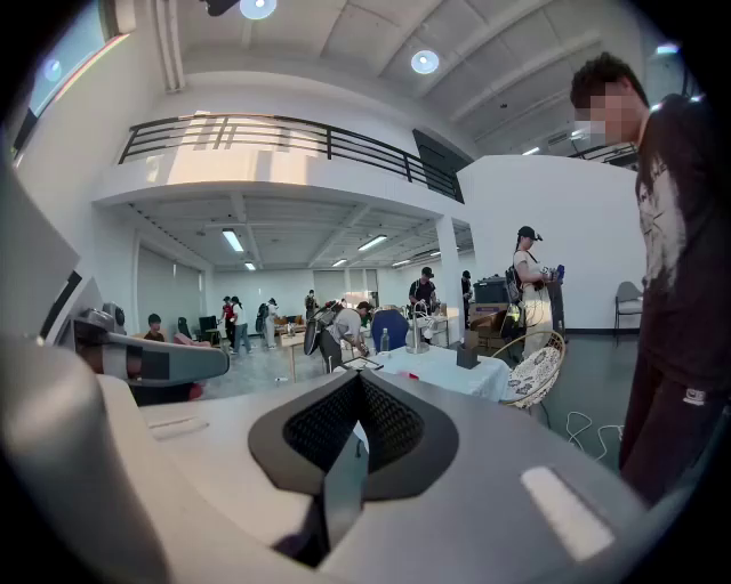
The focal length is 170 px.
What is the direct line distance between the table near [447, 373] and point [409, 200]? Tell me briefly. Don't guess: give n/a if it isn't shown. Answer: 2.50 m or so.
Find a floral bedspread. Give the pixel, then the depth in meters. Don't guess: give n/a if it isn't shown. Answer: n/a
